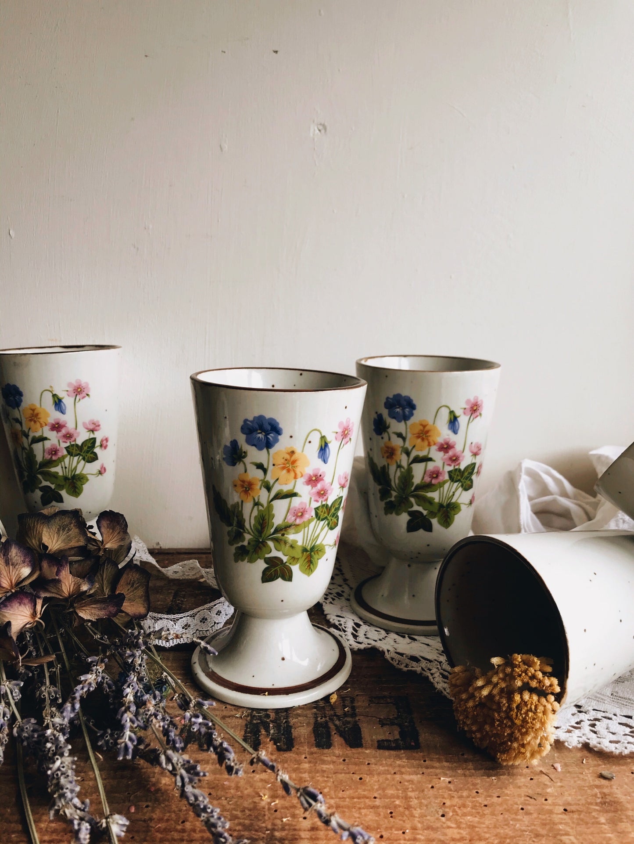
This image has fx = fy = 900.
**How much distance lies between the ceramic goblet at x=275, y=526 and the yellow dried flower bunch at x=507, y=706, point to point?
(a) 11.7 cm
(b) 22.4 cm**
a

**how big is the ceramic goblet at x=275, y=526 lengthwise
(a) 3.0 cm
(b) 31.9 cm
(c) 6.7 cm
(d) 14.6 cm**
d

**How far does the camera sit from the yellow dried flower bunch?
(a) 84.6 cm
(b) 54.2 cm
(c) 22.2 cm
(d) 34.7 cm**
d

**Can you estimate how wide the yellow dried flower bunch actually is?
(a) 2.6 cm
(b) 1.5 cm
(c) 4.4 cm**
c

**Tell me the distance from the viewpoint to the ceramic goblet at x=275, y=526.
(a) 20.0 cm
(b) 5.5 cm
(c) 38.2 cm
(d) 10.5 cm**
c

